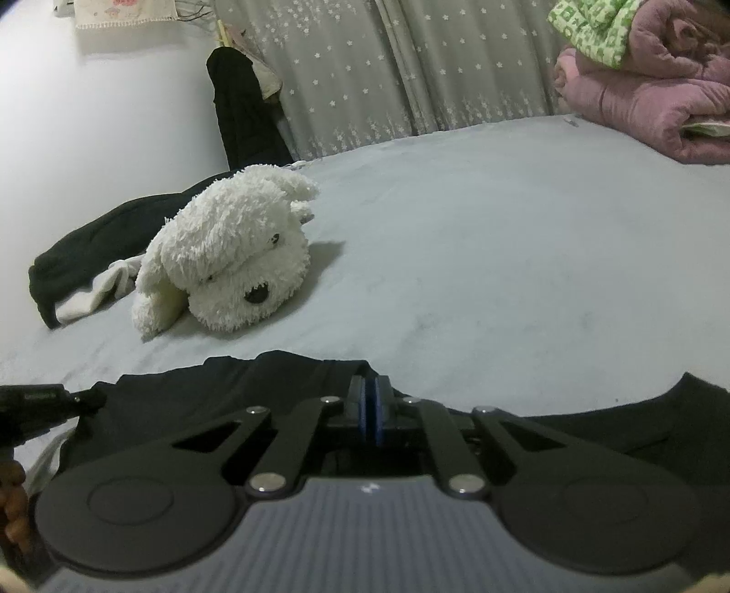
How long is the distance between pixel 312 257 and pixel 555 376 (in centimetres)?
26.6

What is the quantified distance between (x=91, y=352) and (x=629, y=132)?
0.959 m

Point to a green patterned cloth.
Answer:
(588,23)

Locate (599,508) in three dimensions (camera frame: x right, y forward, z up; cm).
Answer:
(4.0, 4.0, -3.6)

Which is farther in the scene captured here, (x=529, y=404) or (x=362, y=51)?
(x=362, y=51)

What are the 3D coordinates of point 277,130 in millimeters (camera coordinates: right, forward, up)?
(-638, 2104, 1204)

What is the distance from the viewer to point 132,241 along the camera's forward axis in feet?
1.876

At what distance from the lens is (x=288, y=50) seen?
1.737 meters

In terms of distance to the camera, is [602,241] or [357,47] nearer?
[602,241]

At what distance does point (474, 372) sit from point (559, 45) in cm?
209.8

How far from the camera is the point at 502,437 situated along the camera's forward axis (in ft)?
0.244

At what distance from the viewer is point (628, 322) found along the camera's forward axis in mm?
144

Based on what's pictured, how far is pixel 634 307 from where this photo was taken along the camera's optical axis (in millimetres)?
150

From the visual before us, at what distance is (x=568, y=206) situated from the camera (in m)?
0.278

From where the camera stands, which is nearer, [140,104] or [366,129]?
[140,104]

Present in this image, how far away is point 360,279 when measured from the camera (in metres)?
0.274

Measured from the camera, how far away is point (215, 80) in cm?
172.8

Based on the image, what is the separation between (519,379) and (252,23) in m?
2.640
